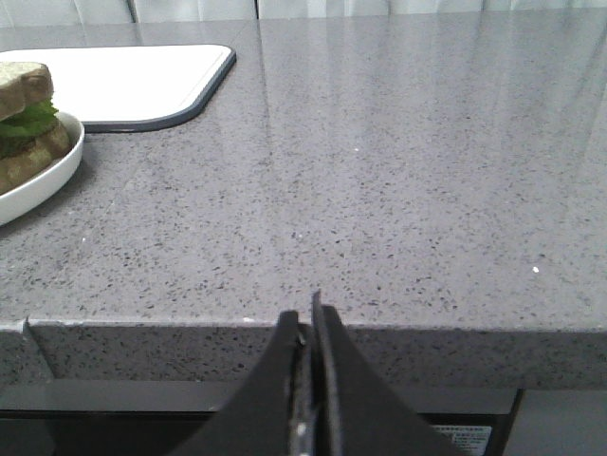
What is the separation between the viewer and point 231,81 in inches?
18.58

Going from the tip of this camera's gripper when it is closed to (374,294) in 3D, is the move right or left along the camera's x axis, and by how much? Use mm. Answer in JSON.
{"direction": "right", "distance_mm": 29}

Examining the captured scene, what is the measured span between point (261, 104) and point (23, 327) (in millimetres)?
270

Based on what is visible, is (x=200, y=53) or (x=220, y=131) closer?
(x=220, y=131)

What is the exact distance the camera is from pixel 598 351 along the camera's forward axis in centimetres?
19.1

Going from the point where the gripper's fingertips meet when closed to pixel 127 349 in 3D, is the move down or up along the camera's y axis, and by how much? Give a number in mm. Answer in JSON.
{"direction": "down", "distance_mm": 26}

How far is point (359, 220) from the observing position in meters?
0.255

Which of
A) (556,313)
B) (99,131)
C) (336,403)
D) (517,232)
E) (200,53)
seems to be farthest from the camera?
(200,53)

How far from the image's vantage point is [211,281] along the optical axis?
21.8cm

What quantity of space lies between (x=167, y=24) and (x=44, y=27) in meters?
0.199

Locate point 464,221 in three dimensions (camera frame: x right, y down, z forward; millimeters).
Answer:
(87, 3, 250)

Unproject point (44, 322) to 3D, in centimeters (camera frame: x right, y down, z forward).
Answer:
(-11.0, 4.5, 20.3)

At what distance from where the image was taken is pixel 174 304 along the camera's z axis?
20.7cm

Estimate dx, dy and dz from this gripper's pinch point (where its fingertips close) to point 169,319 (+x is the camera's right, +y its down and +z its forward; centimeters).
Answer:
(-5.9, 1.2, 8.3)

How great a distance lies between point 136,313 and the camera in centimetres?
20.3

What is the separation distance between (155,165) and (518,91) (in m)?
0.312

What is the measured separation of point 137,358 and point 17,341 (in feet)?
0.167

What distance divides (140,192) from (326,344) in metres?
0.228

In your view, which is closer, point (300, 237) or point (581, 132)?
point (300, 237)

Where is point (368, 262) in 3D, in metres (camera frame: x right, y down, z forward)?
(0.033, 0.022, 0.225)

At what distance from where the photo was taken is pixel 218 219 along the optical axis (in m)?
0.262

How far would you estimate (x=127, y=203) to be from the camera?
11.06 inches

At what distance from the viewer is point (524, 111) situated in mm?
373

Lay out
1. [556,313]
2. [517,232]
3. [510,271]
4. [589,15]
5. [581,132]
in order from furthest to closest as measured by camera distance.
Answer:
[589,15], [581,132], [517,232], [510,271], [556,313]

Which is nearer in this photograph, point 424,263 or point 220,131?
point 424,263

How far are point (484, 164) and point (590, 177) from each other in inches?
2.36

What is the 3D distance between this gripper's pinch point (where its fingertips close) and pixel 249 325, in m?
0.084
